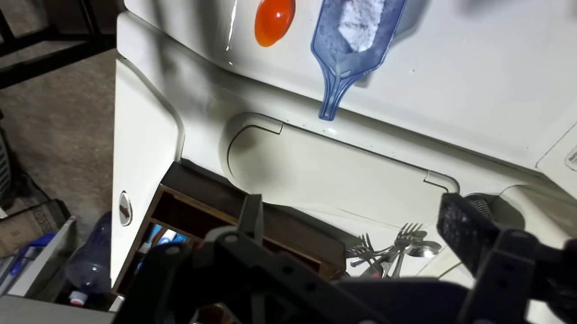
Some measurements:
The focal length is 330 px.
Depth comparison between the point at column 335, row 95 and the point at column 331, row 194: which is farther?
point at column 331, row 194
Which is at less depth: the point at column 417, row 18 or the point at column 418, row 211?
point at column 417, row 18
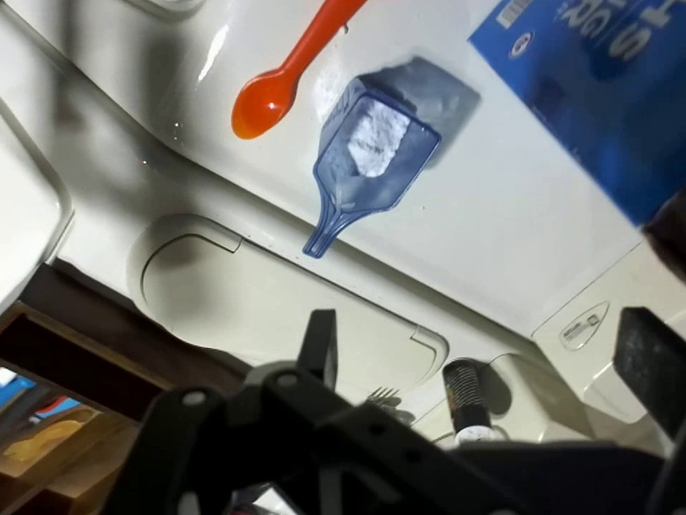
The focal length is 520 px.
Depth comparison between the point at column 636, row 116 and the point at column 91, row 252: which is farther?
point at column 91, row 252
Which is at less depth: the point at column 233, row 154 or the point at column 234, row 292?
point at column 233, row 154
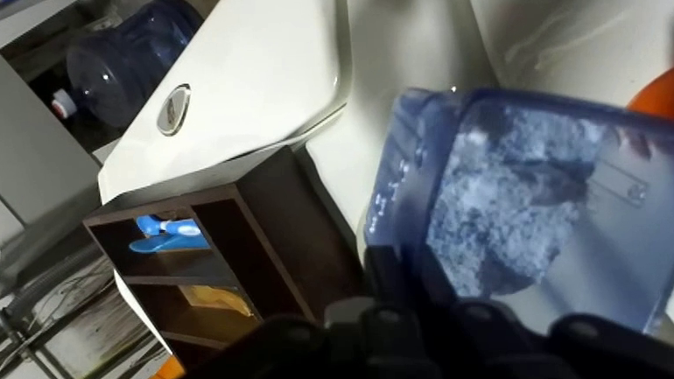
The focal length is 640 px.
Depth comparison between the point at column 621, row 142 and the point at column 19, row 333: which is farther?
point at column 19, row 333
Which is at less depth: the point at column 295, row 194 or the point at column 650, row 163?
point at column 650, row 163
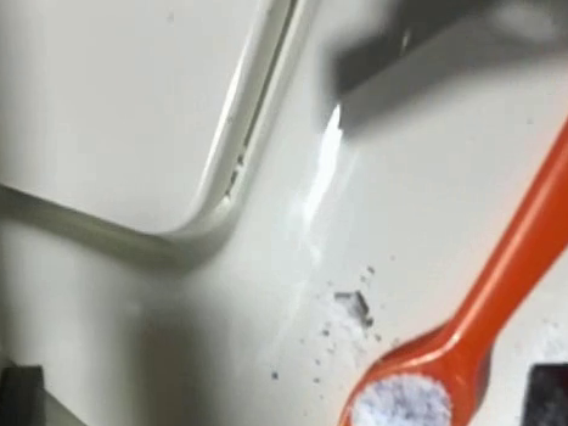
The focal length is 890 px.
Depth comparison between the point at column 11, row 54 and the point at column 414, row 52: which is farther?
point at column 11, row 54
